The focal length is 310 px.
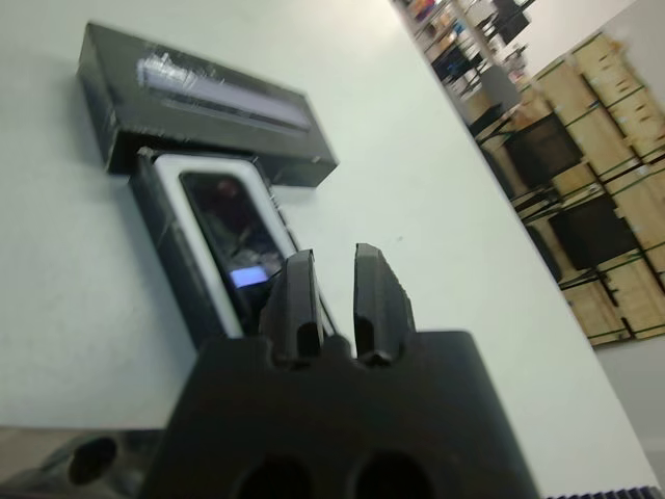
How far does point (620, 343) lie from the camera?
268.1 cm

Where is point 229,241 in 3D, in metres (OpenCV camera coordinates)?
(-0.045, -0.010, 0.120)

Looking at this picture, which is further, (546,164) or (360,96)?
(546,164)

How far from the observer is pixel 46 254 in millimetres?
98

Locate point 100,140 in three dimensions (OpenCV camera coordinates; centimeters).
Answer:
(-9.7, -5.0, 12.1)

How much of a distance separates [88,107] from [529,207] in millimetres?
3309

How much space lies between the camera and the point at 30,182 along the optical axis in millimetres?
103

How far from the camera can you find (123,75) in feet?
0.385

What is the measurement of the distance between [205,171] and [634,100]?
4.219m

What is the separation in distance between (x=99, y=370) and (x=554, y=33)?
4.971 meters

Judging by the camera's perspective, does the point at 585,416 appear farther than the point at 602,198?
No

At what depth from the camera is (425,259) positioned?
10.50 inches

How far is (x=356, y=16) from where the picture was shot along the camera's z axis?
44.9 cm

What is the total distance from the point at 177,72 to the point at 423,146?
1.034ft

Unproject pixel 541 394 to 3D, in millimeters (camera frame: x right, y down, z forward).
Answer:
(201, 130, 311)

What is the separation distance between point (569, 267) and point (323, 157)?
3.274 metres

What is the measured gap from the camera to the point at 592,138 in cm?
305.8

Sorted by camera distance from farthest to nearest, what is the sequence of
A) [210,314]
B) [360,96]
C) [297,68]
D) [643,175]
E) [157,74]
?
[643,175]
[360,96]
[297,68]
[157,74]
[210,314]

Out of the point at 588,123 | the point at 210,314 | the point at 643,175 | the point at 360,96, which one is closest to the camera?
the point at 210,314

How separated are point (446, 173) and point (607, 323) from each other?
326.9 centimetres

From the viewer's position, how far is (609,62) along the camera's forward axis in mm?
2975

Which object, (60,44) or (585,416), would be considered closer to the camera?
(60,44)

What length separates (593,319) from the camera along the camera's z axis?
2.780 metres
